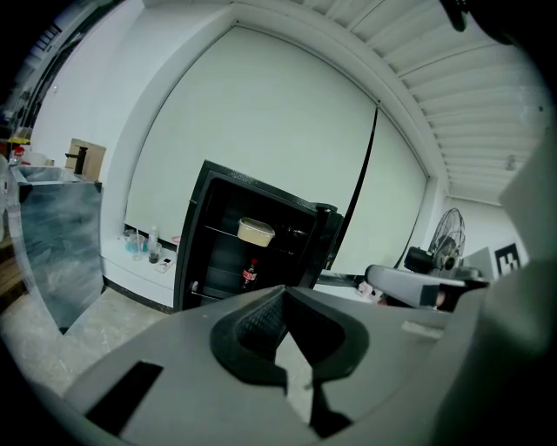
Where along the depth axis is the point at (208, 179), counting from the camera (cm)? Return JSON. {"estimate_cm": 30.4}
Could you estimate how far the point at (353, 154) is from the camera (cm)? Return JSON. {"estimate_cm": 105.3}
Do you see a red label anywhere? Return JSON. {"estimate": true}
